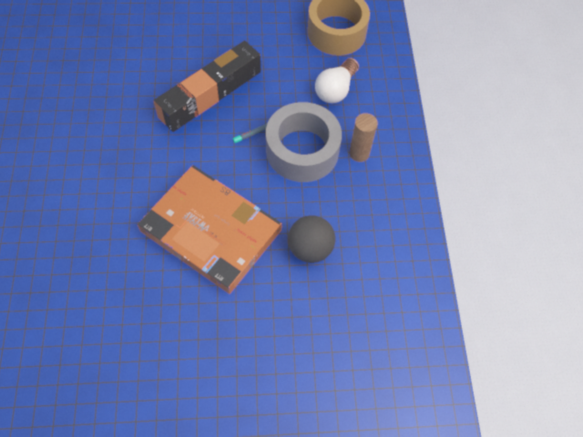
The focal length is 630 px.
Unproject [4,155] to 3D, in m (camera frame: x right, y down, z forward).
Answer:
(-0.434, -0.096, 0.956)

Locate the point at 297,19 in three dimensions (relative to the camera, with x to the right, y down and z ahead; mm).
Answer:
(10, -348, 1097)

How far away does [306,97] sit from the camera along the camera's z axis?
1021 millimetres

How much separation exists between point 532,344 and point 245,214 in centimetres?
92.2

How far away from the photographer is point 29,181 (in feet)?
3.075

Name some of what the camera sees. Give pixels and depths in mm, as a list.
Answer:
- cylinder (363, 137): 909 mm
- box (208, 86): 969 mm
- bulb (335, 81): 973 mm

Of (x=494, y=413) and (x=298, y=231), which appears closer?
(x=298, y=231)

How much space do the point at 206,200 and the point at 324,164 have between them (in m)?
0.180

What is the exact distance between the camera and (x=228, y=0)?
1112 millimetres

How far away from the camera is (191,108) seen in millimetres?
973

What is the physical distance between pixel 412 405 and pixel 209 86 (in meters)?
0.550

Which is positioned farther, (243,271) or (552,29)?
(552,29)

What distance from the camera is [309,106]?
0.954 metres

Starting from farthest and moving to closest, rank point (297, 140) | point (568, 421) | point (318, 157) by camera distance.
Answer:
point (568, 421) → point (297, 140) → point (318, 157)

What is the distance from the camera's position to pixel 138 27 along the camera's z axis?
107.7 centimetres

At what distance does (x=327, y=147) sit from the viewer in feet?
3.025

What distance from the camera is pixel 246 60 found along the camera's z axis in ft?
3.260

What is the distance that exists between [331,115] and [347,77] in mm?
84
